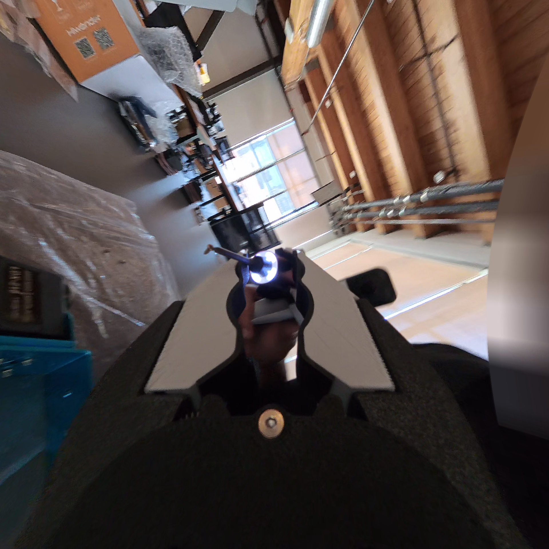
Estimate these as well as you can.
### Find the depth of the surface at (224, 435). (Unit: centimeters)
4.9 cm, roughly.

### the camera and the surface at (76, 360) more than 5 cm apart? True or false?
True

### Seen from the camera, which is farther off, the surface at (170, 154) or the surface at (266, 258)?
The farther one is the surface at (170, 154).

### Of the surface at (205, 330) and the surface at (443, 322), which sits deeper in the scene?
That would be the surface at (443, 322).

